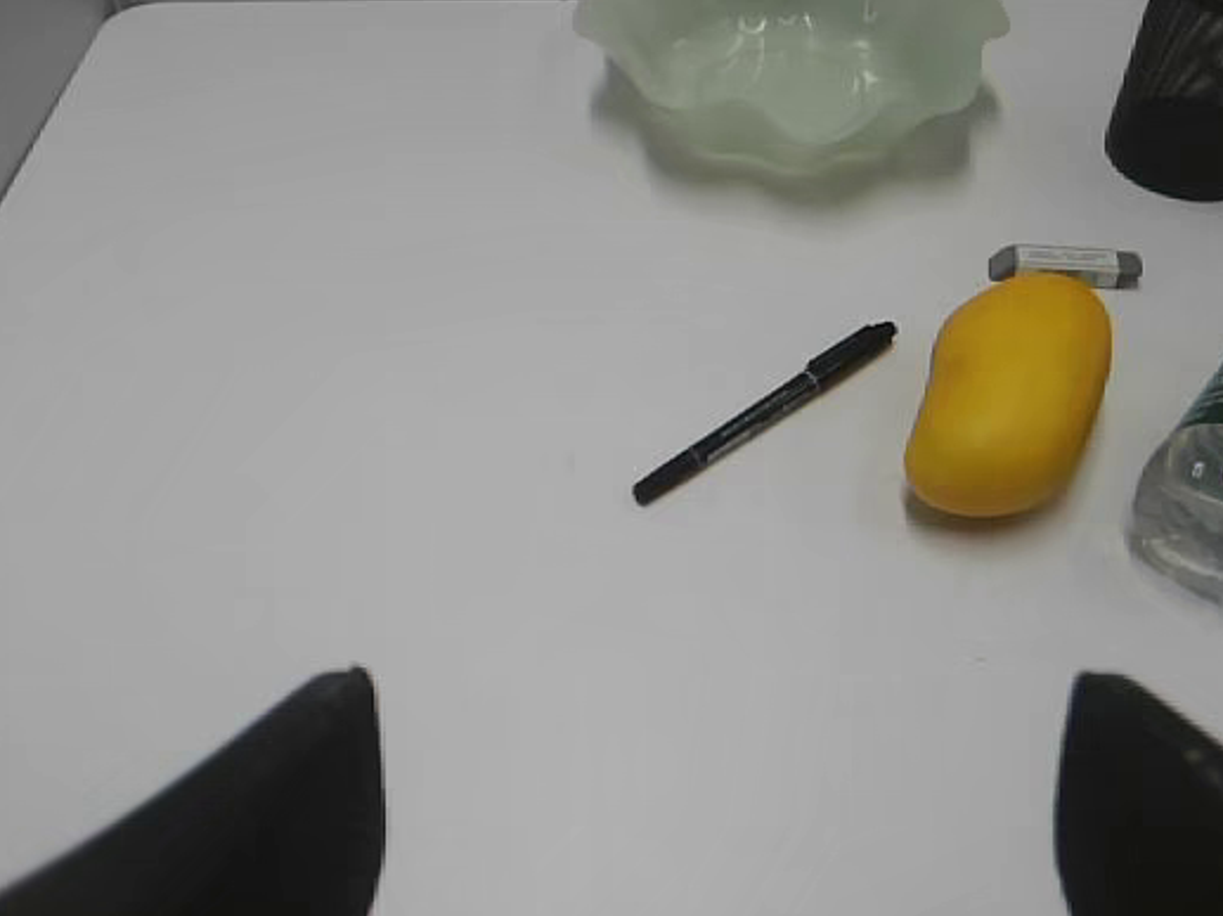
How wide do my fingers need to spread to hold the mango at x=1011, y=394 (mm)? 62
